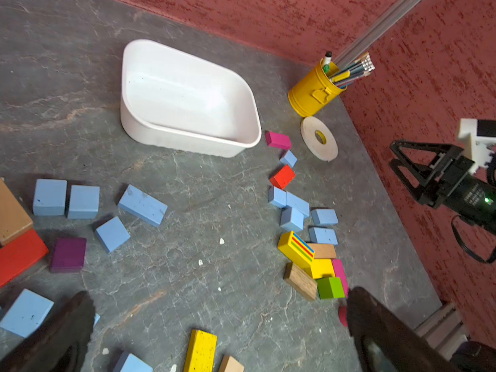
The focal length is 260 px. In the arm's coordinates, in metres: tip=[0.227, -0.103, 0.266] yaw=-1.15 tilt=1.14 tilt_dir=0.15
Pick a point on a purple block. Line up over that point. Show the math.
Purple block: pixel (69, 252)
Where the gripper would land: (101, 328)
Error right in the picture ~ -0.051 m
Error up in the picture ~ 0.062 m
Picture right, in the arm's axes = (cos(yaw), sin(yaw)) = (cos(-1.15), sin(-1.15)) = (0.408, -0.913)
Picture up, in the arm's axes = (-sin(yaw), cos(yaw)) = (0.913, 0.408)
Move = error right * picture right + error up * picture up = -0.051 * (0.408, -0.913) + 0.062 * (0.913, 0.408) = (0.036, 0.072) m
New position = tip + move = (0.227, -0.103) + (0.036, 0.072) = (0.263, -0.031) m
Distance to move = sqrt(0.036**2 + 0.072**2) = 0.080 m
Lined up already (within 0.02 m)? 0.080 >= 0.02, so no
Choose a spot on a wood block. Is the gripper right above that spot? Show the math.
Wood block: pixel (6, 217)
Where the gripper would land: (101, 328)
Error right in the picture ~ -0.116 m
Error up in the picture ~ 0.085 m
Picture right, in the arm's axes = (cos(yaw), sin(yaw)) = (cos(-1.15), sin(-1.15)) = (0.408, -0.913)
Picture up, in the arm's axes = (-sin(yaw), cos(yaw)) = (0.913, 0.408)
Move = error right * picture right + error up * picture up = -0.116 * (0.408, -0.913) + 0.085 * (0.913, 0.408) = (0.030, 0.141) m
New position = tip + move = (0.227, -0.103) + (0.030, 0.141) = (0.257, 0.038) m
Distance to move = sqrt(0.030**2 + 0.141**2) = 0.144 m
Lined up (within 0.02 m)? 0.144 >= 0.02, so no
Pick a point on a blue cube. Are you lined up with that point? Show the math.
Blue cube: pixel (84, 195)
Where the gripper would land: (101, 328)
Error right in the picture ~ -0.053 m
Error up in the picture ~ 0.124 m
Picture right, in the arm's axes = (cos(yaw), sin(yaw)) = (cos(-1.15), sin(-1.15)) = (0.408, -0.913)
Picture up, in the arm's axes = (-sin(yaw), cos(yaw)) = (0.913, 0.408)
Move = error right * picture right + error up * picture up = -0.053 * (0.408, -0.913) + 0.124 * (0.913, 0.408) = (0.092, 0.099) m
New position = tip + move = (0.227, -0.103) + (0.092, 0.099) = (0.319, -0.004) m
Distance to move = sqrt(0.092**2 + 0.099**2) = 0.135 m
Lined up (within 0.02 m)? 0.135 >= 0.02, so no
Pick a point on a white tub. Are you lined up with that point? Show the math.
White tub: pixel (189, 106)
Where the gripper would land: (101, 328)
Error right in the picture ~ 0.074 m
Error up in the picture ~ 0.336 m
Picture right, in the arm's axes = (cos(yaw), sin(yaw)) = (cos(-1.15), sin(-1.15)) = (0.408, -0.913)
Picture up, in the arm's axes = (-sin(yaw), cos(yaw)) = (0.913, 0.408)
Move = error right * picture right + error up * picture up = 0.074 * (0.408, -0.913) + 0.336 * (0.913, 0.408) = (0.337, 0.070) m
New position = tip + move = (0.227, -0.103) + (0.337, 0.070) = (0.564, -0.033) m
Distance to move = sqrt(0.337**2 + 0.070**2) = 0.344 m
Lined up (within 0.02 m)? 0.344 >= 0.02, so no
